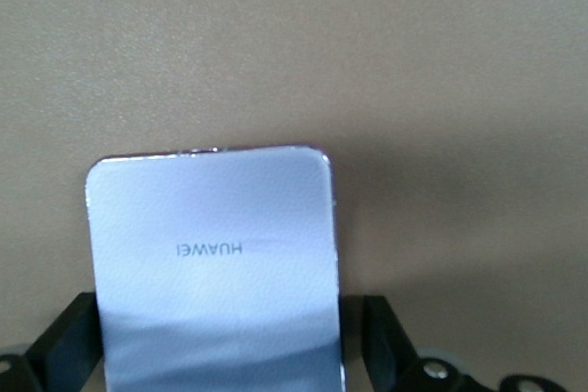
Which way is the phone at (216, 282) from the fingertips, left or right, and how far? 0.5 centimeters left
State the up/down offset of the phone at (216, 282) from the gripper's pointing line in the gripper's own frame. 2.1 centimeters up
